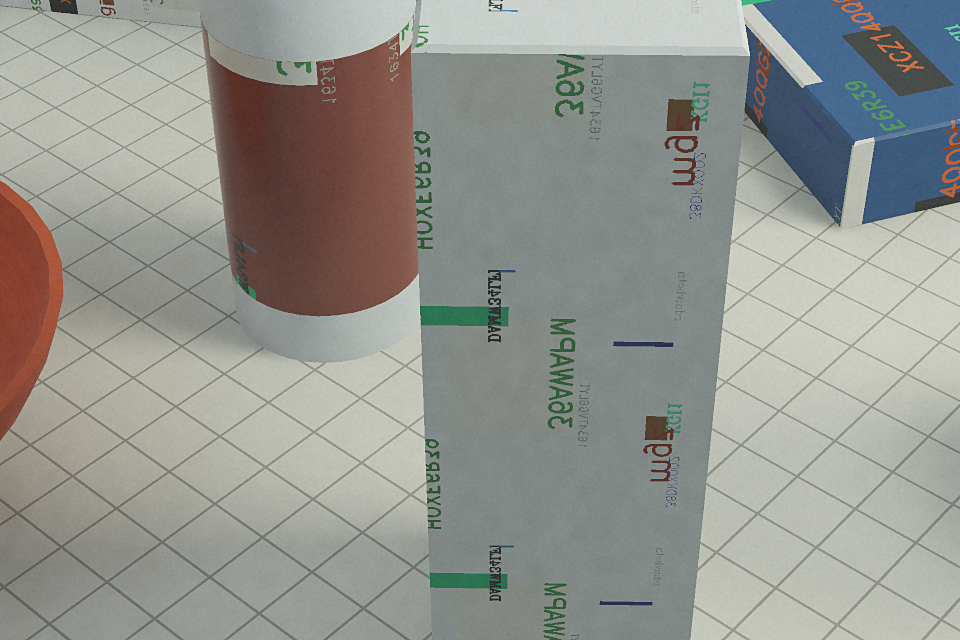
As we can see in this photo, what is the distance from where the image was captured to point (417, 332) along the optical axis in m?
0.460

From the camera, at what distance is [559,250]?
24.7 cm

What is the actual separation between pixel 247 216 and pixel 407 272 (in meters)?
0.043

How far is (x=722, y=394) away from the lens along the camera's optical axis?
44.2 cm

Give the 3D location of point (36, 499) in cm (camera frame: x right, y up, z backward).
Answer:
(-10.1, -4.1, -41.6)

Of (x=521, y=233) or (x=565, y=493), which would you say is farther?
(x=565, y=493)

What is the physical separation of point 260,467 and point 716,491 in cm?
10.5

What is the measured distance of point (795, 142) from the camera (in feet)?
1.659

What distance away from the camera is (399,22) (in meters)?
0.404

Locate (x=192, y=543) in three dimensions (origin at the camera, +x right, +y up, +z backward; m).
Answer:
(-0.064, -0.049, -0.405)

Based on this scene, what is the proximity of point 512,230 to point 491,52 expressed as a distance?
0.028 m

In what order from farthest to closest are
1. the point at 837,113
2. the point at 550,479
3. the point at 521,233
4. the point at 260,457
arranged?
the point at 837,113 > the point at 260,457 > the point at 550,479 > the point at 521,233

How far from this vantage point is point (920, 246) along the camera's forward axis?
1.593ft

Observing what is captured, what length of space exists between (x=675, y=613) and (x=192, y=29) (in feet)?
1.098

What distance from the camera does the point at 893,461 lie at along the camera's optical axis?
0.424 m

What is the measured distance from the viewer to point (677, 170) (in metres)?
0.238

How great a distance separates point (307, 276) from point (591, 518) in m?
0.170

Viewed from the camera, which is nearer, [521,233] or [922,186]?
[521,233]

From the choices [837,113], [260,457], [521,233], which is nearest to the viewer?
[521,233]

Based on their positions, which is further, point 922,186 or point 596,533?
point 922,186

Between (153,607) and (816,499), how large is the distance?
149 mm

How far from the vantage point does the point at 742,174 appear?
51.1 cm

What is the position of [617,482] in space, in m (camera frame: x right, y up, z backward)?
(0.021, -0.024, -0.274)
